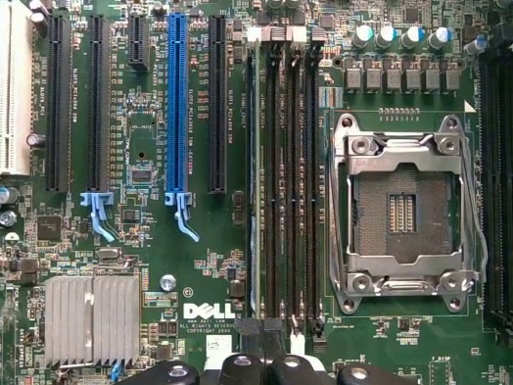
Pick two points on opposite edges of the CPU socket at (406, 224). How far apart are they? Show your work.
True size ≈ 8.4 cm
Edge pixels: (405, 132), (408, 295)
Apparent size = √((408 − 405)² + (295 − 132)²) = 163 px
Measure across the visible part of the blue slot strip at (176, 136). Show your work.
True size ≈ 11.0 cm
Edge pixels: (170, 14), (182, 232)
Apparent size = √((182 − 170)² + (232 − 14)²) = 218 px
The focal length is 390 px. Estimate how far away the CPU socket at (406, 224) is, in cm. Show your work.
Depth = focal length × true size ÷ apparent size = 390 × 8.4 ÷ 163 = 20.1 cm
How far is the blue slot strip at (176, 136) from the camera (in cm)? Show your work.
Depth = focal length × true size ÷ apparent size = 390 × 11.0 ÷ 218 = 19.7 cm
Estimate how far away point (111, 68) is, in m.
0.20
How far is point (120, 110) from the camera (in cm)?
20.3
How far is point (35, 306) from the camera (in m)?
0.20
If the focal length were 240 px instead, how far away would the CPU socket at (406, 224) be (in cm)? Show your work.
Depth = focal length × true size ÷ apparent size = 240 × 8.4 ÷ 163 = 12.4 cm
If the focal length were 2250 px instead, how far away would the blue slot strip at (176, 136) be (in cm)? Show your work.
Depth = focal length × true size ÷ apparent size = 2250 × 11.0 ÷ 218 = 113.5 cm
